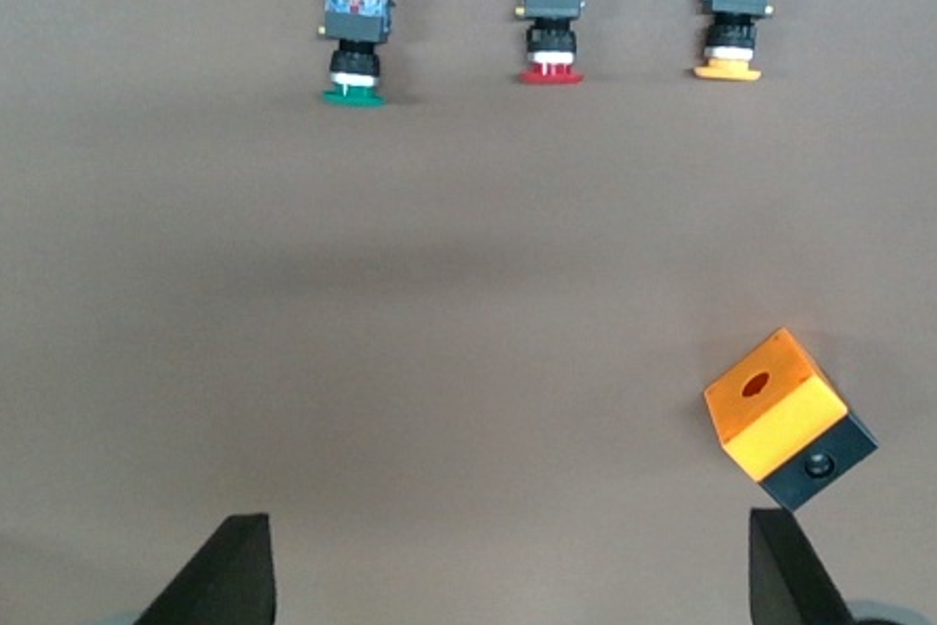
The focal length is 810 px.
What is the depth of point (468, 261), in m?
0.53
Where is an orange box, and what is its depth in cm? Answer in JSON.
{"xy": [785, 420], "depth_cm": 48.2}
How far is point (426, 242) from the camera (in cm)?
52.8
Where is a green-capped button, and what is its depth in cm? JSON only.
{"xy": [353, 40], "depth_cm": 47.3}
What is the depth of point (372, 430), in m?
0.57
